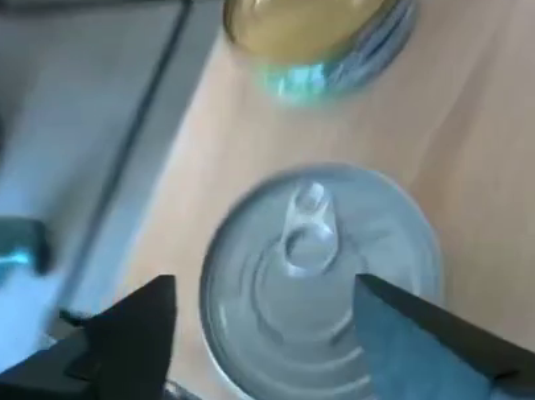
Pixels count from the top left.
Name the horizontal direction in the image that the gold-lidded tin @ (321, 32) should be moved to align with the gripper. Answer in JSON.
Answer:
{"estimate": "left"}
If I jog the gripper right, will it be heading away from the lid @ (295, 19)? Answer in JSON.
Answer:
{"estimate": false}
